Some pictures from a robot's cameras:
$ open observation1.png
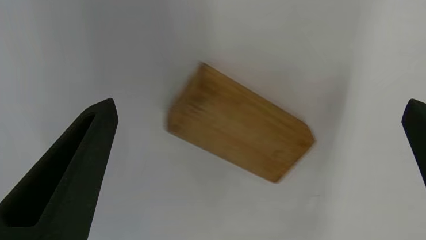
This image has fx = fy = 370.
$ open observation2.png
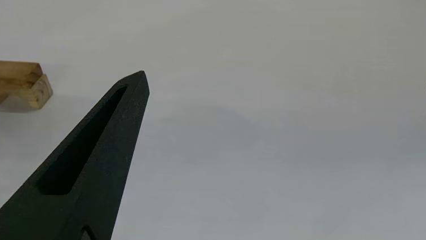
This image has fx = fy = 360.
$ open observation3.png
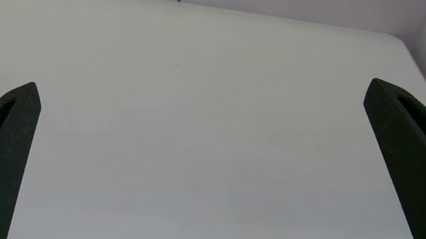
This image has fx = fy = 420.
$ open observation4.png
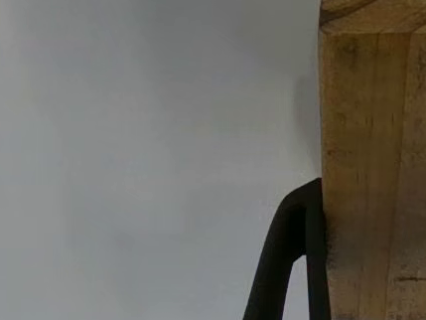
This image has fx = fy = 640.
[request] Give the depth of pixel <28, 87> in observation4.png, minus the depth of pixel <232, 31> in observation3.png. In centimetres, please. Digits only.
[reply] -44.7
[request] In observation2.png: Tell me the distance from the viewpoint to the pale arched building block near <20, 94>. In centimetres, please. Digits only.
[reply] 40.3
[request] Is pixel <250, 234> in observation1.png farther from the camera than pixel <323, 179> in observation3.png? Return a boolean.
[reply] false
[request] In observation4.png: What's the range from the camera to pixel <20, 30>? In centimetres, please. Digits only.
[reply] 18.0
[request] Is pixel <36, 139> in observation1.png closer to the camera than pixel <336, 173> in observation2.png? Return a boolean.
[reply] true
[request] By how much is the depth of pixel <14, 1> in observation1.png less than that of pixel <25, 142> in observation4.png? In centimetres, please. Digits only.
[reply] 3.7
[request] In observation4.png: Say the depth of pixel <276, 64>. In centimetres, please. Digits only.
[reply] 17.6
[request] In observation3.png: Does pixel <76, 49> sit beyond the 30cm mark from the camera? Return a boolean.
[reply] true
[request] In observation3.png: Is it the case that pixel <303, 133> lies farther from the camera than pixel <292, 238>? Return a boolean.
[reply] true
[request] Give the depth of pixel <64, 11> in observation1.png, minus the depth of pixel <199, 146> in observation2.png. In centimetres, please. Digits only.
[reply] -19.5
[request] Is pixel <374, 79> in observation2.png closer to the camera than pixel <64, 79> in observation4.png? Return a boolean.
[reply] false
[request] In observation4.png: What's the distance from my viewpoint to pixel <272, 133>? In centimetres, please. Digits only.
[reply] 18.6
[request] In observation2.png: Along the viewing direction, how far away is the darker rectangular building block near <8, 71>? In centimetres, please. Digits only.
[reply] 39.4
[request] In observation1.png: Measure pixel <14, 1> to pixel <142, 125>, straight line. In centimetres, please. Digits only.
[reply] 8.0
